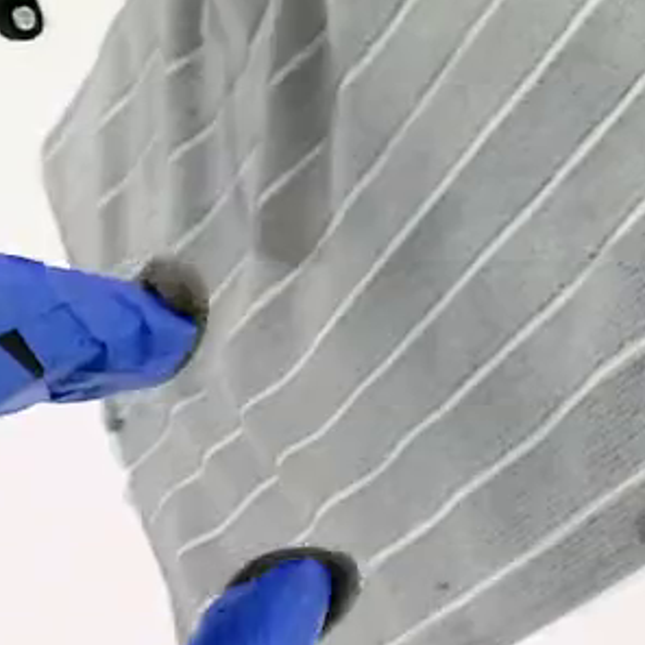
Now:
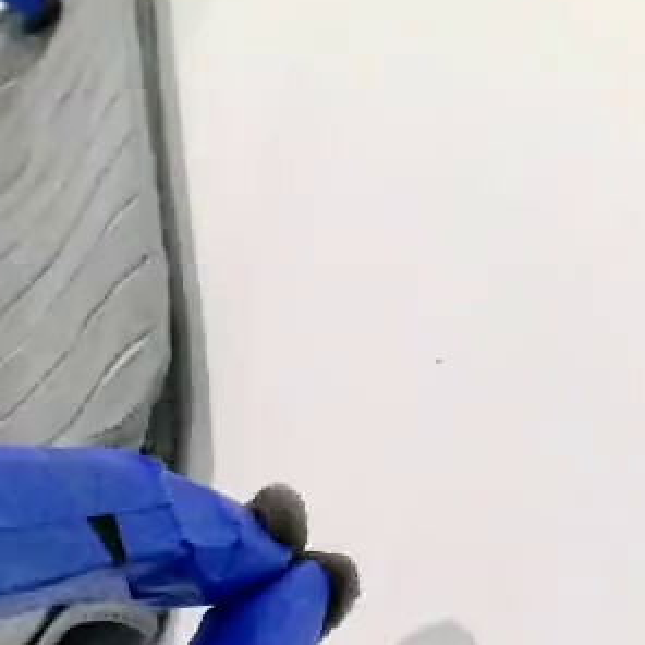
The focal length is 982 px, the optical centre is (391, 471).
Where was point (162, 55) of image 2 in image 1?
out of view
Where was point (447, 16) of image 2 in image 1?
out of view
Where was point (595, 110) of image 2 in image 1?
out of view
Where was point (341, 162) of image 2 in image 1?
out of view
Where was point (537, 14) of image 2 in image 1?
out of view
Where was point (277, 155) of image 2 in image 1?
out of view
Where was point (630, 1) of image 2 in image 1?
out of view
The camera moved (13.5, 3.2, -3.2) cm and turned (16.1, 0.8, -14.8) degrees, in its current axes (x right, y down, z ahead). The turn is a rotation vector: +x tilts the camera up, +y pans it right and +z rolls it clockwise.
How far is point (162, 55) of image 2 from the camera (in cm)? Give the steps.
Same point in image 1: out of view, so can't triangulate
Depth ≈ 34.8 cm
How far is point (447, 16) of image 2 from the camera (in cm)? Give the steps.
Same point in image 1: out of view, so can't triangulate
Depth ≈ 23.0 cm
